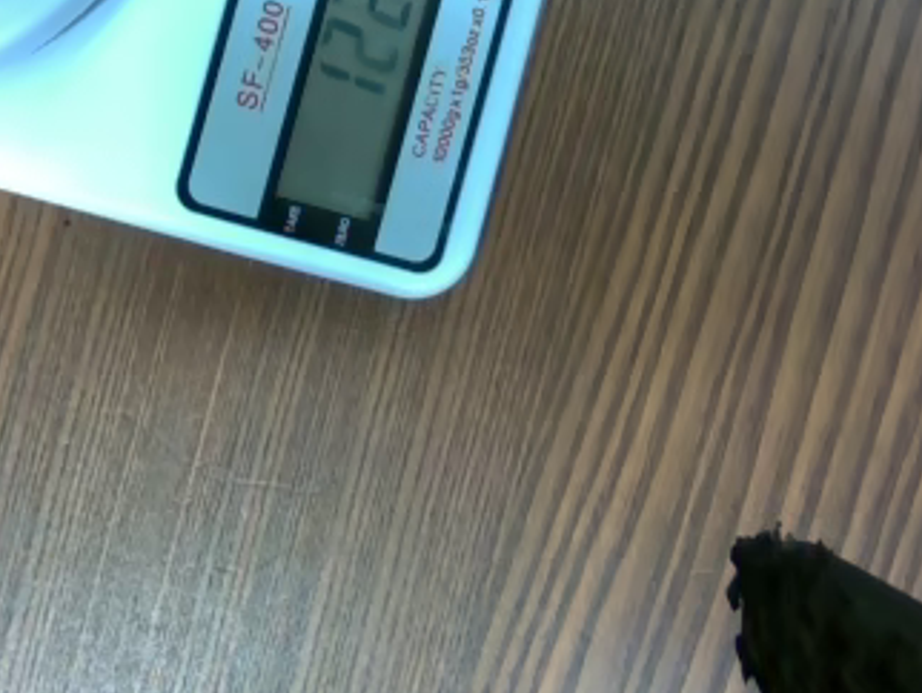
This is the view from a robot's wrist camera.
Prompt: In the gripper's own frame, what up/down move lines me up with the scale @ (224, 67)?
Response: 2.4cm up.

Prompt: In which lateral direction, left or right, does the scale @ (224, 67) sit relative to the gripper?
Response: Left.

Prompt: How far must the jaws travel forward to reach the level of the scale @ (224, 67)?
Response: 11.2cm.

